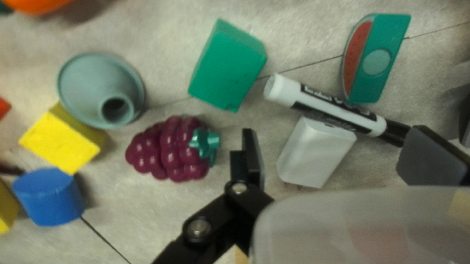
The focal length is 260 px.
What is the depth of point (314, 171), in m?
0.203
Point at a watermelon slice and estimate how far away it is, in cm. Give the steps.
Location: (379, 61)
Edges: (346, 46), (392, 64)
Span in pixels = sqrt((392 - 346)^2 + (64 - 46)^2) = 49 px
Actual span: about 2.9 cm
Distance = focal length * actual span / span in pixels = 260 * 2.9 / 49 = 15.4 cm
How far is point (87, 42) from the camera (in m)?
0.167
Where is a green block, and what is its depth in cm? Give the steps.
Location: (228, 66)
Edges: (200, 55), (254, 80)
Span in pixels = sqrt((254 - 200)^2 + (80 - 55)^2) = 60 px
Actual span: about 3.3 cm
Distance = focal length * actual span / span in pixels = 260 * 3.3 / 60 = 14.3 cm
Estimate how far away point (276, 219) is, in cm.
7.9
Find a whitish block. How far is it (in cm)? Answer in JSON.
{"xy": [313, 155], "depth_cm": 19.4}
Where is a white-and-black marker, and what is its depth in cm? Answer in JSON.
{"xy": [337, 110], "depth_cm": 18.0}
